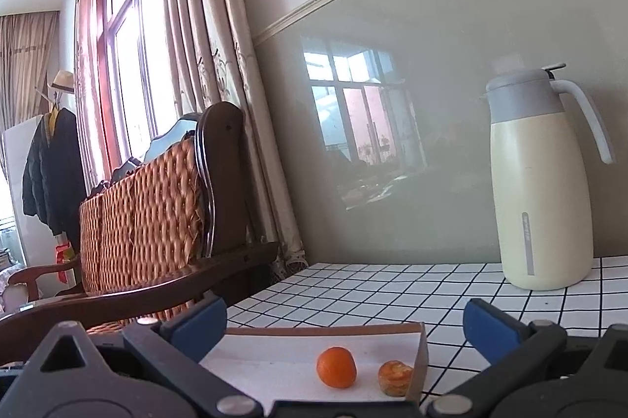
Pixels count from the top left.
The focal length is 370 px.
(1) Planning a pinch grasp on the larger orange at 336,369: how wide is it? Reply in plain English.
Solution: My estimate is 3.6 cm.
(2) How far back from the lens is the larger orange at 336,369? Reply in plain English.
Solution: Approximately 31.0 cm.
